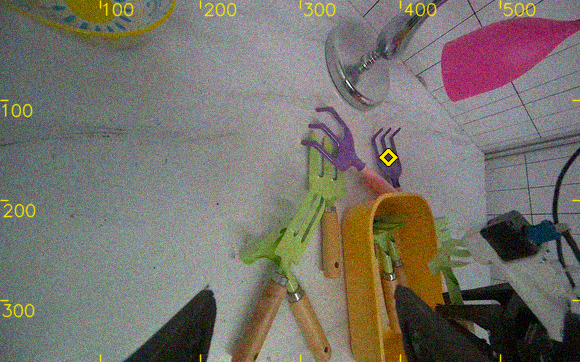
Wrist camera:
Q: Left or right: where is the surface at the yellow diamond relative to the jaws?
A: Right
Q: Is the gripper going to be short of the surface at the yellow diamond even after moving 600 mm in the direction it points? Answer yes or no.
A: No
